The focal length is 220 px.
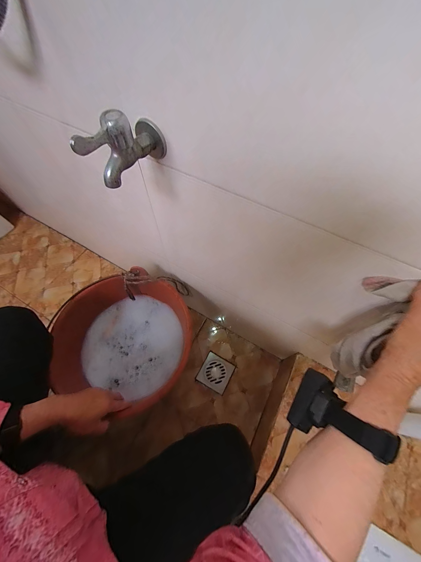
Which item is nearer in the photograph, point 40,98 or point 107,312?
point 40,98

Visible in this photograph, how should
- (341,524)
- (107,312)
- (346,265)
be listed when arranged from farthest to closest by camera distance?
1. (107,312)
2. (346,265)
3. (341,524)

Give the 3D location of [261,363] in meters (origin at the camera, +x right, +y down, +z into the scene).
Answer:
(0.172, 0.280, 0.739)

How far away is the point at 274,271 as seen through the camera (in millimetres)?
368

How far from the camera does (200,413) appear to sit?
67.4cm

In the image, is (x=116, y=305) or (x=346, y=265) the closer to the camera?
(x=346, y=265)

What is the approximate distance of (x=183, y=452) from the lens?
1.435 feet

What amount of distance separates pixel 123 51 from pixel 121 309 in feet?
1.82

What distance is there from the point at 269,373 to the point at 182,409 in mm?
303

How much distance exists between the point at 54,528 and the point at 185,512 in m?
0.23

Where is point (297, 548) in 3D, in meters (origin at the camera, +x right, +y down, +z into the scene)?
(0.073, 0.223, 0.182)

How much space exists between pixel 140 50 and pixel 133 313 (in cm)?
55.7

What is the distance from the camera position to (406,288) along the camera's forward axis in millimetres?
254

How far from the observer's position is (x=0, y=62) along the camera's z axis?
32.5 cm

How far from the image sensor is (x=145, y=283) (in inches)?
23.07

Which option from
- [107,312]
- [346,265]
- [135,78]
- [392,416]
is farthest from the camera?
[107,312]

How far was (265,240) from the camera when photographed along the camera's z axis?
0.33m

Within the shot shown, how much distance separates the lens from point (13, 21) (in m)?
0.23

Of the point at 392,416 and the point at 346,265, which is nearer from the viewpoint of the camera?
the point at 392,416

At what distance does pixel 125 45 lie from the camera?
259mm

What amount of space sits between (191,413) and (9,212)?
47.73 inches

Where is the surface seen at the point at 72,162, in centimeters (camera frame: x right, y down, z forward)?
(-41.9, -36.1, 66.3)

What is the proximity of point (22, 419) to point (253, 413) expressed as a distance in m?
0.57
